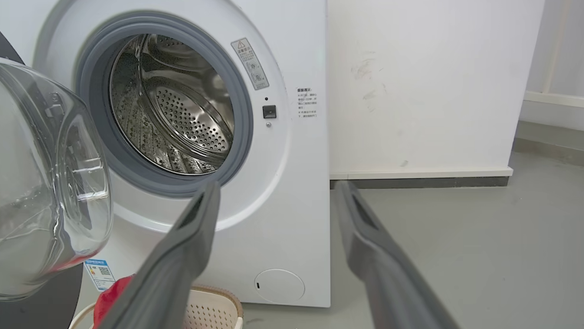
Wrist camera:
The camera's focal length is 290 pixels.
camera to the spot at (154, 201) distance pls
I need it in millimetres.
It's 598 millimetres away.
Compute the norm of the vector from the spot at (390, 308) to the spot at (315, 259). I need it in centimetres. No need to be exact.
Estimated: 56 centimetres.
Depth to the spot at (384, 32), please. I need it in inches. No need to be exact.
Maybe 38 inches.
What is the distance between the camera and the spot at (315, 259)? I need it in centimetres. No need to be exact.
About 60 centimetres.
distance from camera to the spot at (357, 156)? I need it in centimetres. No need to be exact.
I'd say 114 centimetres.
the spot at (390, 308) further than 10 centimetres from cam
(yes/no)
no
